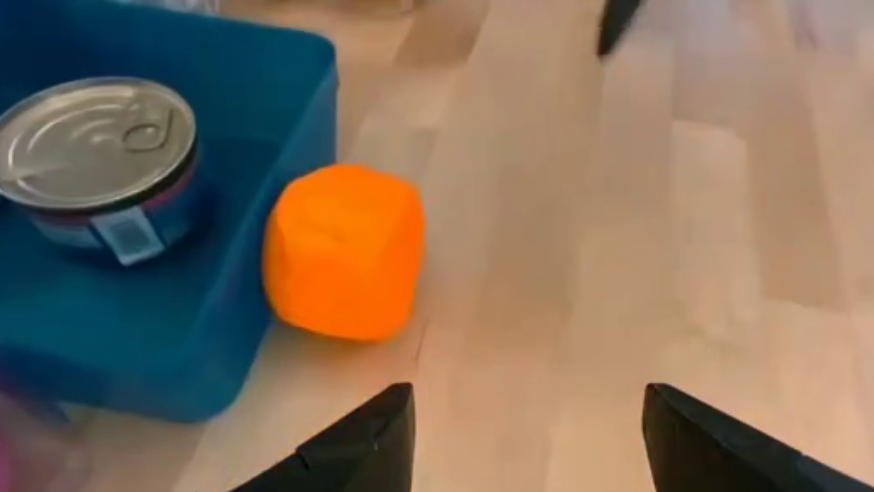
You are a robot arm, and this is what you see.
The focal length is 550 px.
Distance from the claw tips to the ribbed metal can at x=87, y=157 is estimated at 23.8 centimetres.
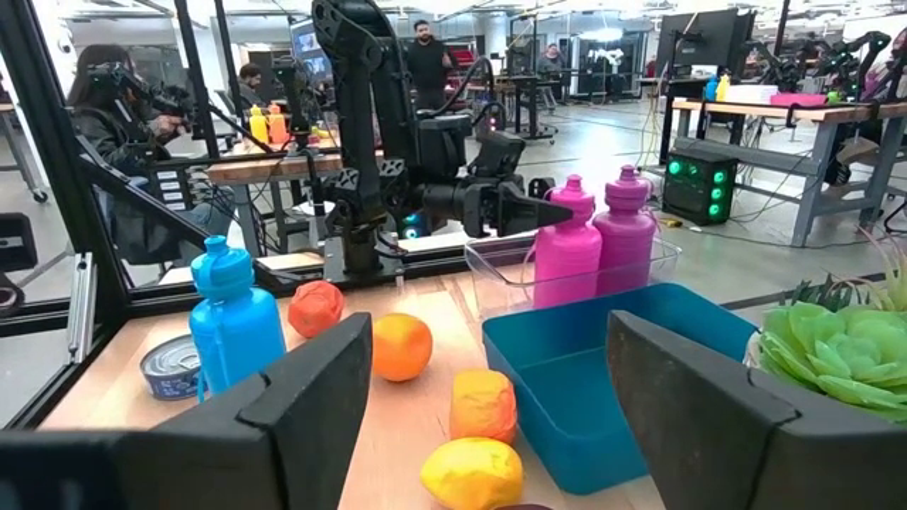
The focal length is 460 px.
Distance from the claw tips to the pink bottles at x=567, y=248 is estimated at 42.1 centimetres.
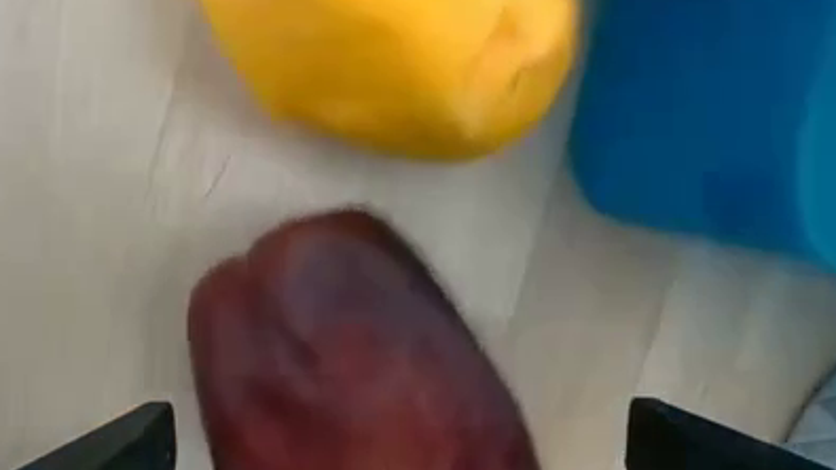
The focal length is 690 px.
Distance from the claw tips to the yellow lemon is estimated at 6.1 centimetres.
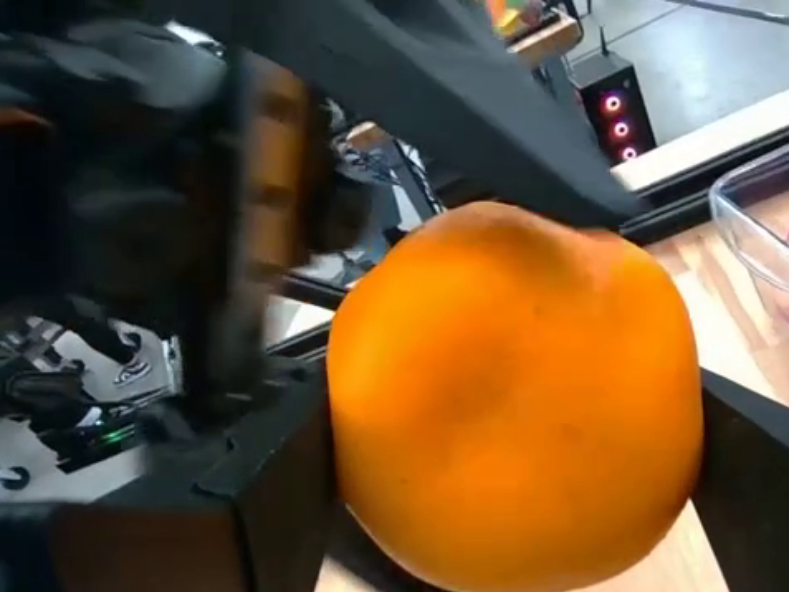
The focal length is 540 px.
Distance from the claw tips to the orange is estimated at 2.3 centimetres.
